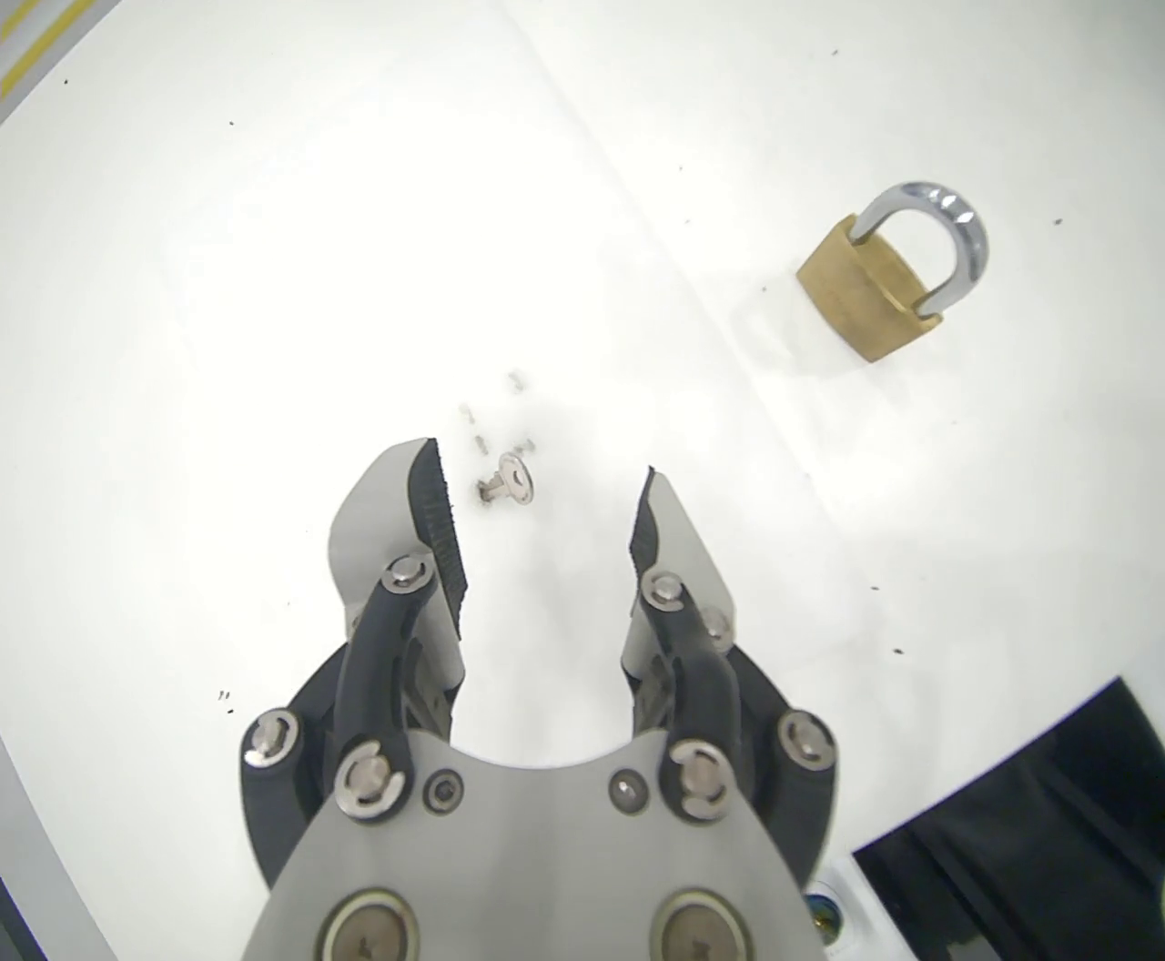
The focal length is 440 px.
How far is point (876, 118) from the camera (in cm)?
16.2
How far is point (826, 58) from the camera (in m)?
0.16
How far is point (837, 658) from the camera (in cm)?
15.9
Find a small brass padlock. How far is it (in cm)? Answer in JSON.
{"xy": [856, 278], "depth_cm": 13.8}
